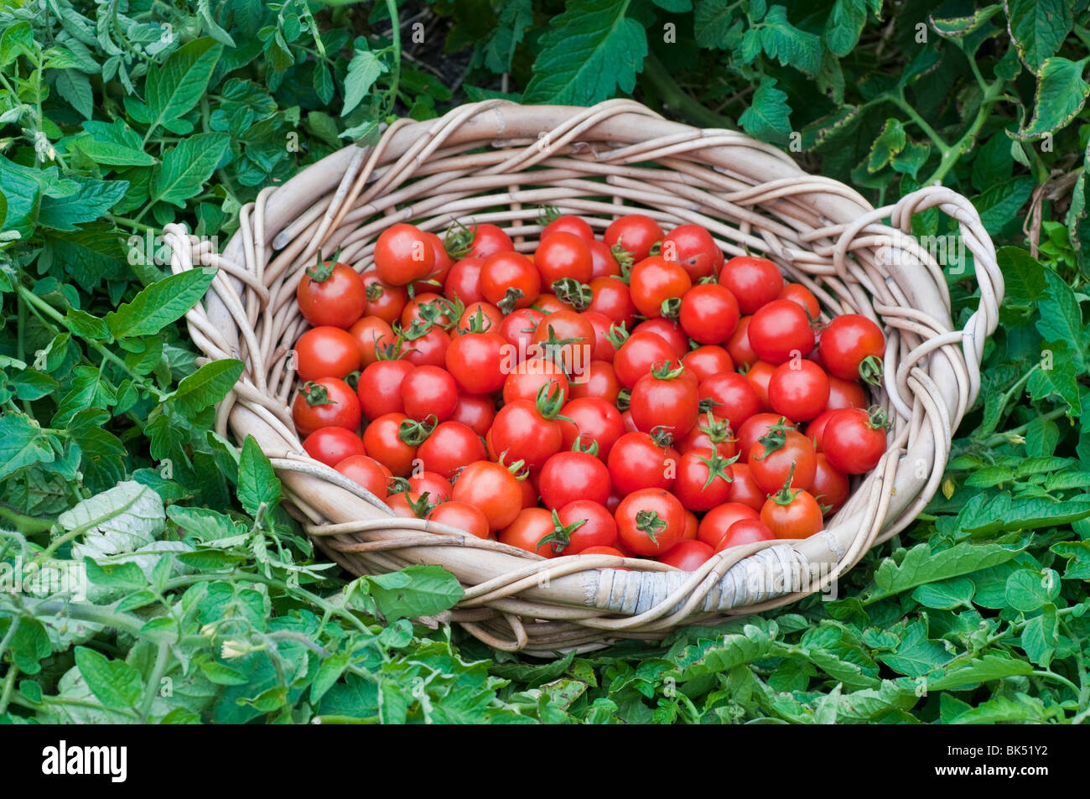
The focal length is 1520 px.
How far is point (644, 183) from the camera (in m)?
0.87
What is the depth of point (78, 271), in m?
0.73
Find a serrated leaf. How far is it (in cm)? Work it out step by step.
Location: (159, 304)
Edges: (110, 331), (215, 272)
Apparent size = sqrt((215 - 110)^2 + (331 - 272)^2) = 120 px
Real size ≈ 5.4 cm
Distance from the camera = focal length * real size / apparent size = 1520 * 5.4 / 120 = 68.4 cm
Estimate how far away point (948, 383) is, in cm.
74.1
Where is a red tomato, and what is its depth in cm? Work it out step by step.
Location: (573, 479)
Edges: (538, 482), (609, 476)
Apparent size = sqrt((609 - 538)^2 + (482 - 476)^2) = 71 px
Real size ≈ 3.4 cm
Distance from the camera = focal length * real size / apparent size = 1520 * 3.4 / 71 = 72.8 cm
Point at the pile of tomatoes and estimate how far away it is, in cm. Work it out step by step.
Location: (589, 387)
Edges: (297, 356), (885, 427)
Apparent size = sqrt((885 - 297)^2 + (427 - 356)^2) = 592 px
Real size ≈ 30.9 cm
Distance from the camera = focal length * real size / apparent size = 1520 * 30.9 / 592 = 79.3 cm
